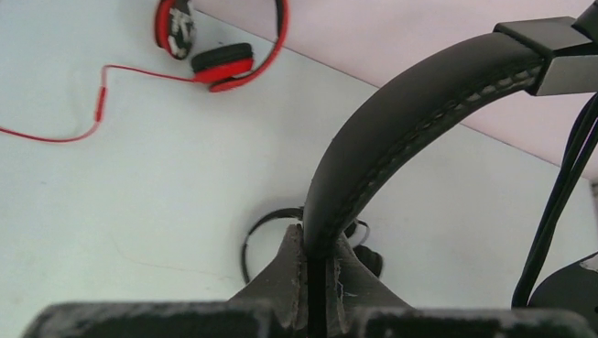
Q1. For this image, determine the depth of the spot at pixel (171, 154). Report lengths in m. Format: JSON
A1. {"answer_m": 0.534}

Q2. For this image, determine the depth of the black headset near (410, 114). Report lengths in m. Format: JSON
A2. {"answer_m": 0.092}

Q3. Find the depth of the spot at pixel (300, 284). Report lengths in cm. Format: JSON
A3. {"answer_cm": 8.9}

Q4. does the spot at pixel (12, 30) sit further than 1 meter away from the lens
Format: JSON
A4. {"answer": false}

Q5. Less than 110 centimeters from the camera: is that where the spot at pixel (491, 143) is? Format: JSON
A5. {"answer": true}

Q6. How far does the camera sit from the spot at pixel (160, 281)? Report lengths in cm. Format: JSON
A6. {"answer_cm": 46.5}

